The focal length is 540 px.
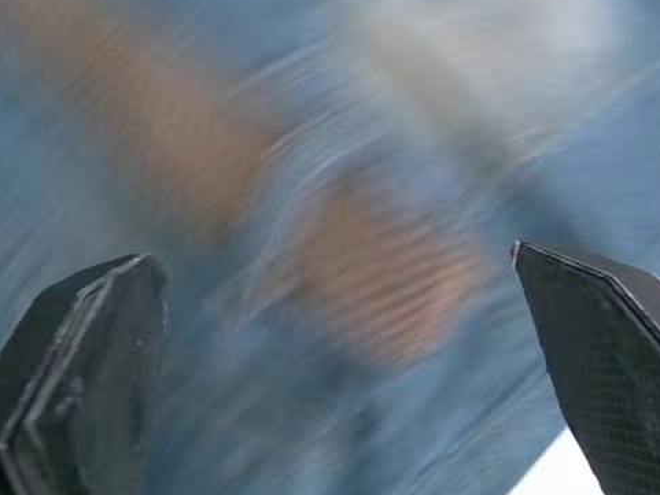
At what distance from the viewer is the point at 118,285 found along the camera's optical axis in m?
0.076

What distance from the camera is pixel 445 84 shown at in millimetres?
217

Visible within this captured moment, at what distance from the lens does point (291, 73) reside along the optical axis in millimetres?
200

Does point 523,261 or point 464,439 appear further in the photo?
point 464,439

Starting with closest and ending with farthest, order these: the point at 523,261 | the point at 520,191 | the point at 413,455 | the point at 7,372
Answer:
the point at 7,372, the point at 523,261, the point at 413,455, the point at 520,191

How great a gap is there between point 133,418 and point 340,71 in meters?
0.162

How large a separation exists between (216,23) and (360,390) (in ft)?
0.475

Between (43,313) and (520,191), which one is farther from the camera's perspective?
(520,191)

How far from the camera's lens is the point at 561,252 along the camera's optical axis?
0.088m

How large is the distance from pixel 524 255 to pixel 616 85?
0.179m

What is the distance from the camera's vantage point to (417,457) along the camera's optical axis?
0.152 metres

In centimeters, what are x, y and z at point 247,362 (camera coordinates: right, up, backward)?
(-2.3, -3.2, -15.2)

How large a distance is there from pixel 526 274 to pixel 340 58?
139mm

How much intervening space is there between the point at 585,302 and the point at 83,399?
0.226 feet

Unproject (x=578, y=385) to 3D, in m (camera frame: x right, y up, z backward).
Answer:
(0.037, -0.021, -0.084)

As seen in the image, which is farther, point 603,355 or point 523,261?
point 523,261

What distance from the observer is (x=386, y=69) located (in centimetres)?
21.3

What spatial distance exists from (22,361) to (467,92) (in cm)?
19.6

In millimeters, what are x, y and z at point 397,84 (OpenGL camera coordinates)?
(26, 65, -211)

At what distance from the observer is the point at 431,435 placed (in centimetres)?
15.5

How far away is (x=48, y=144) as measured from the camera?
0.176 meters

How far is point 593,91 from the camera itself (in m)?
0.233

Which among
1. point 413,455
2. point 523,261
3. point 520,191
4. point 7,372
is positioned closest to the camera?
point 7,372
